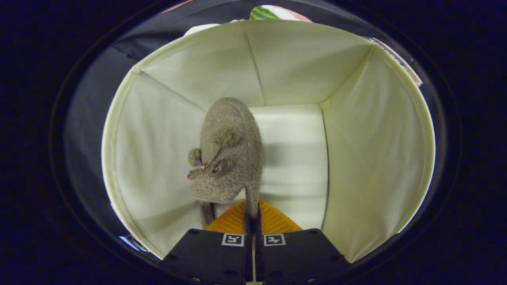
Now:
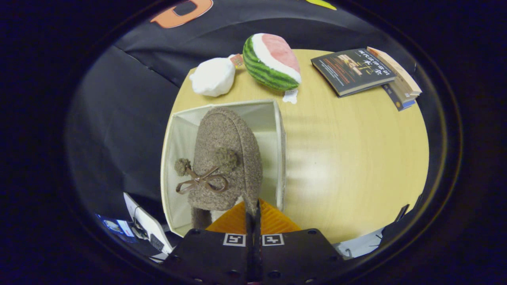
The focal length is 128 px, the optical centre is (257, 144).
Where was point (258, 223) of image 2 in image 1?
on the gripper
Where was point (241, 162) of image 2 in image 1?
moved
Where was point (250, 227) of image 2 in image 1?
on the gripper
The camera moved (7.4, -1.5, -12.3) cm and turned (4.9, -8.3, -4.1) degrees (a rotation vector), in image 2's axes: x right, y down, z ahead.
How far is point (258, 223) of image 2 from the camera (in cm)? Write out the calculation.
Same point in image 1: it moves with the camera, so can't triangulate
Estimated depth ~ 8.6 cm
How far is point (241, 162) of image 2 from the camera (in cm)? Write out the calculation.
Same point in image 1: it moved, so can't triangulate
Estimated depth ~ 12.2 cm
